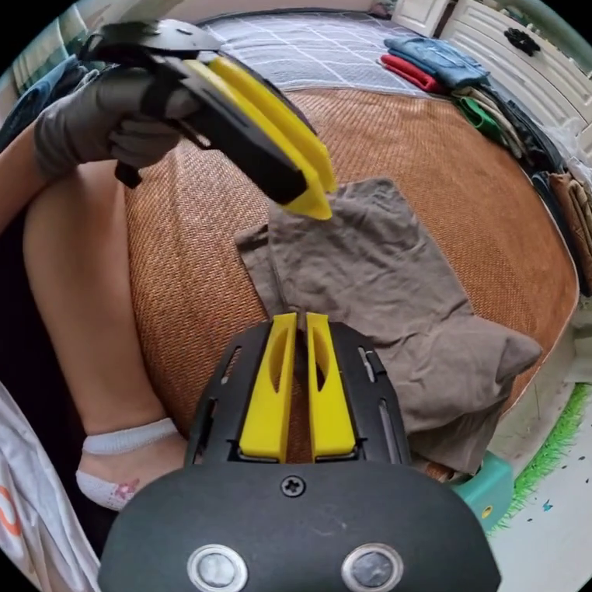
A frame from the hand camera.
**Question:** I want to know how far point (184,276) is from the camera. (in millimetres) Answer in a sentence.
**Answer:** From the viewpoint of this photo, point (184,276) is 213 mm away.

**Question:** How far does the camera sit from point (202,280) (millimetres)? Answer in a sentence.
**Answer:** From where the picture was taken, point (202,280) is about 213 mm away.

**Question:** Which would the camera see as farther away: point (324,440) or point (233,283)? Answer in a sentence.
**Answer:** When point (324,440) and point (233,283) are compared by camera distance, the farther is point (233,283).

